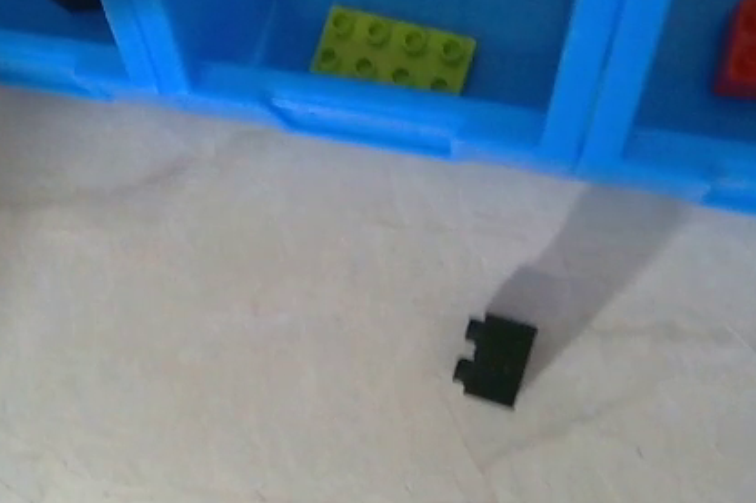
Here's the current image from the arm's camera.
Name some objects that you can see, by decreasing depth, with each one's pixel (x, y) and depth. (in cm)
1. green toy brick: [362, 46], 29.8 cm
2. black toy brick: [497, 371], 25.8 cm

